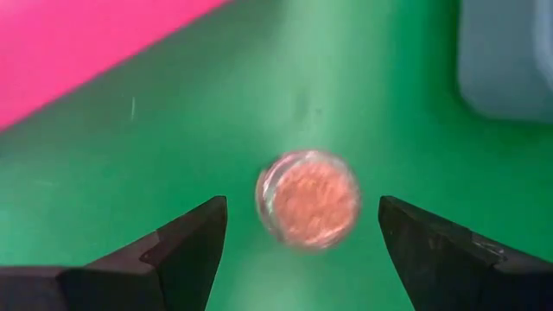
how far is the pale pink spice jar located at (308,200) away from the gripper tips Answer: About 0.9 centimeters.
